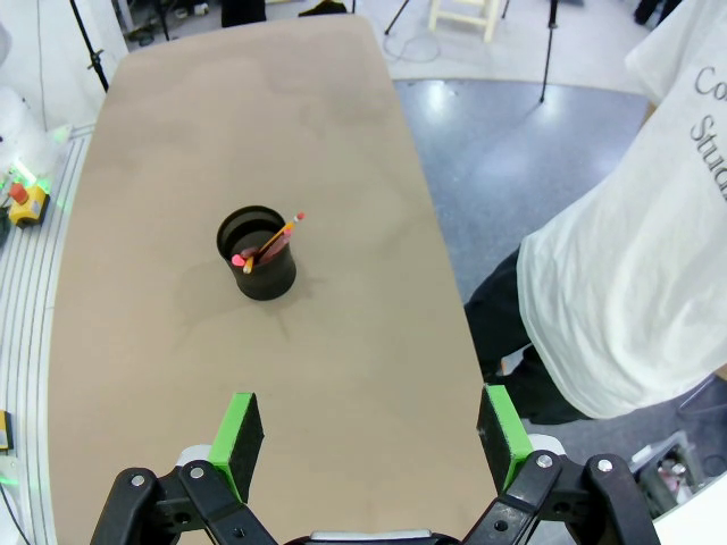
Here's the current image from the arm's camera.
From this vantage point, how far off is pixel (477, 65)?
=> Depth: 2.219 meters.
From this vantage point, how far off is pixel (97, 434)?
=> Depth: 0.435 meters.
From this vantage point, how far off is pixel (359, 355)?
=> Depth: 0.502 meters.
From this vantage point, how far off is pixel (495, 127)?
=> Depth: 1.986 meters.
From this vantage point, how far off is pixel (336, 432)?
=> Depth: 0.461 meters.
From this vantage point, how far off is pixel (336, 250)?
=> Depth: 0.563 meters.
